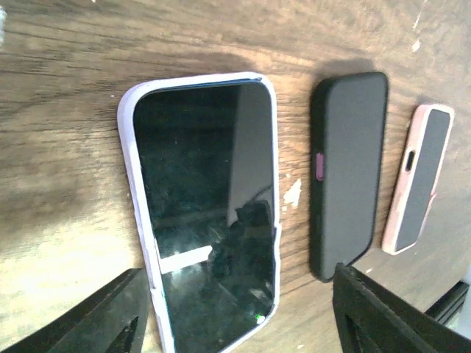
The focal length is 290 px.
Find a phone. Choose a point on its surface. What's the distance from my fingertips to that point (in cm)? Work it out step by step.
Where the fingertips would meet: pixel (240, 284), depth ≈ 9.5 cm
Phone: pixel (432, 119), depth ≈ 26.6 cm
Forward = object depth - fingertip depth = 26.6 - 9.5 = 17.1 cm
Right of the fingertips ≈ 18.1 cm
Down from the fingertips ≈ -9.0 cm
Straight-line distance = √(forward² + right² + down²) = √(17.1² + 18.1² + (-9.0)²) = 26.5 cm
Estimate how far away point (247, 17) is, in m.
0.136
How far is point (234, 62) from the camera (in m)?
0.137
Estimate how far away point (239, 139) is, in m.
0.137
